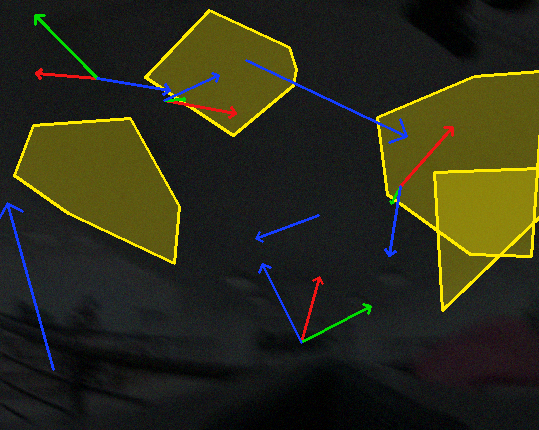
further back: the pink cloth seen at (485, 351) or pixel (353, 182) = pixel (353, 182)
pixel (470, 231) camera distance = 3.44 m
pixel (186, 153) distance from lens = 3.73 m
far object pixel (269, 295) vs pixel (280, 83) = pixel (269, 295)
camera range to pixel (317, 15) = 1.87 m
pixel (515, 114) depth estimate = 2.09 m
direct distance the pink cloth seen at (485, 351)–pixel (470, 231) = 4.71 m
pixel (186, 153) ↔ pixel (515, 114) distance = 4.56 m
